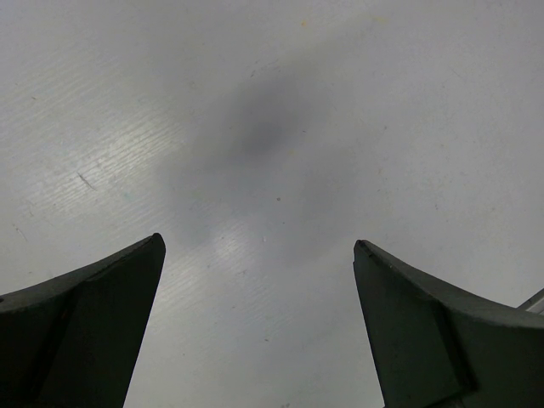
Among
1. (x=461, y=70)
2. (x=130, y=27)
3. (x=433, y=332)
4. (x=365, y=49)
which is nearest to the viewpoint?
(x=433, y=332)

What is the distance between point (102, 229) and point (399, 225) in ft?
0.92

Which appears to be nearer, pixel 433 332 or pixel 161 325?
pixel 433 332

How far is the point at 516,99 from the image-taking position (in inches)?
13.56

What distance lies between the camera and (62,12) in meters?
0.24

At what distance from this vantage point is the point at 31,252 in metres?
0.27

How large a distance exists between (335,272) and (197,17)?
10.20 inches

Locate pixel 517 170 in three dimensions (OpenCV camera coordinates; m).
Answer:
(0.272, -0.039, 0.363)

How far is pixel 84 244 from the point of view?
27.5cm

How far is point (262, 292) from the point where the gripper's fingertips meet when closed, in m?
0.18

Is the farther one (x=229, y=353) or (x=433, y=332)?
(x=229, y=353)

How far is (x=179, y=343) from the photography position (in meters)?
0.31

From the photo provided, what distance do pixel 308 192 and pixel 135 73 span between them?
176mm

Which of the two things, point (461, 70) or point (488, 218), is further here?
point (488, 218)

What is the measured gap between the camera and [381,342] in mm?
113

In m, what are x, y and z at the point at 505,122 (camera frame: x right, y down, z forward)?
(0.247, -0.088, 0.347)

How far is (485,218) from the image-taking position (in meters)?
0.37

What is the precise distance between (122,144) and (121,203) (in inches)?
1.93

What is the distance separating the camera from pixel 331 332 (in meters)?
0.35

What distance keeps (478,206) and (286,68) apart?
25.6cm

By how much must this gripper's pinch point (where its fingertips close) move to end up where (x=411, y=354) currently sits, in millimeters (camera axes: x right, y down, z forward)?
(43, 22, -62)

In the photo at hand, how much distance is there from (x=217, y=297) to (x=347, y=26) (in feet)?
0.89

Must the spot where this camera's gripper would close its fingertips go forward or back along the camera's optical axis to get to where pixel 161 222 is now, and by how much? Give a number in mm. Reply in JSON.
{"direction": "forward", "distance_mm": 137}

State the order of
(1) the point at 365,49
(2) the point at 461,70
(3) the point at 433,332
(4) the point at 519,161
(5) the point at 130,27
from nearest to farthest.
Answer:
(3) the point at 433,332 → (5) the point at 130,27 → (1) the point at 365,49 → (2) the point at 461,70 → (4) the point at 519,161

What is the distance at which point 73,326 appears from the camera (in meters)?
0.08

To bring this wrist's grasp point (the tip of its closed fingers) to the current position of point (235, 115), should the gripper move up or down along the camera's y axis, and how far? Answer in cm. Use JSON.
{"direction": "up", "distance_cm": 9.5}

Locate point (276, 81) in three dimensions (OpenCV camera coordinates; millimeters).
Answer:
(5, -107, 284)
